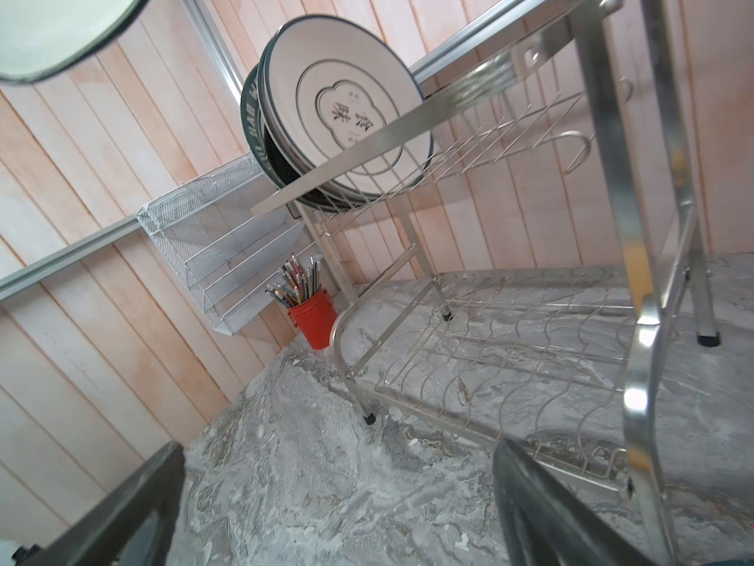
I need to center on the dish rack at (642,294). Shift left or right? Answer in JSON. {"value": "right"}
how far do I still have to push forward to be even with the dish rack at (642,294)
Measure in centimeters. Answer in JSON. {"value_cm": 11}
